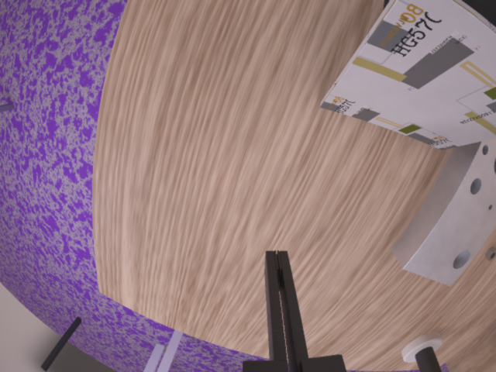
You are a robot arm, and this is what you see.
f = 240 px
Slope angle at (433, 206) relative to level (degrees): 90°
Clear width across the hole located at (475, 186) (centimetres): 1.8 cm
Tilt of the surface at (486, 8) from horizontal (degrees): 0°
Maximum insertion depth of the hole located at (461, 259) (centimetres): 1.2 cm
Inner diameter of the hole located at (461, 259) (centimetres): 2.9 cm
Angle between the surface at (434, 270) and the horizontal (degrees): 0°
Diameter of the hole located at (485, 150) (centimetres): 1.1 cm
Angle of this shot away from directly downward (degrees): 23°
